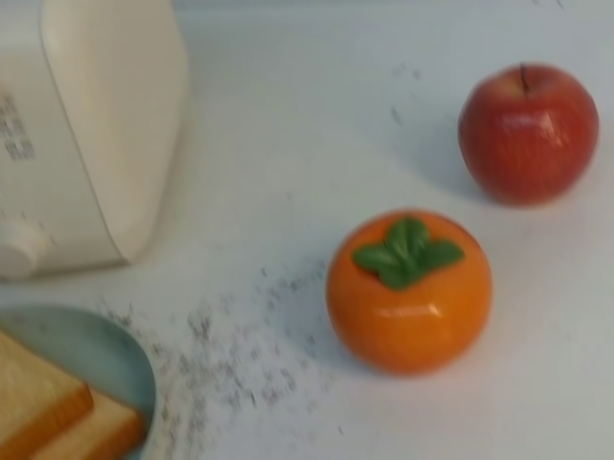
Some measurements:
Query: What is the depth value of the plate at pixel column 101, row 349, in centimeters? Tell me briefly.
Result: About 48.5 cm from the camera.
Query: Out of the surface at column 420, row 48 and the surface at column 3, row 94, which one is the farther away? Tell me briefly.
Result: I think the surface at column 420, row 48.
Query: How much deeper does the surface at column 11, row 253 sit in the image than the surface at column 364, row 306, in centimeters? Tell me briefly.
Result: Roughly 8.9 cm.
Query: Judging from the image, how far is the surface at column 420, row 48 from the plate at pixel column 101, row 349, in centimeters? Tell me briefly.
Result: approx 38.1 cm
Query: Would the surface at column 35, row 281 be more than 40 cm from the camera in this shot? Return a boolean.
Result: True
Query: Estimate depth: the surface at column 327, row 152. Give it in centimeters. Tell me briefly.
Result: Roughly 62.3 cm from the viewpoint.
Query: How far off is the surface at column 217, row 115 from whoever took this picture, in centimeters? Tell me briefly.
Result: Maybe 69.3 cm.
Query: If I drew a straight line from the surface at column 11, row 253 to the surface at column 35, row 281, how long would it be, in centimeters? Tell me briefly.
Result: I get 6.2 cm.
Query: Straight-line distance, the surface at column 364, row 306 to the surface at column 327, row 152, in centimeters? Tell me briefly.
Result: 23.1 cm or so.
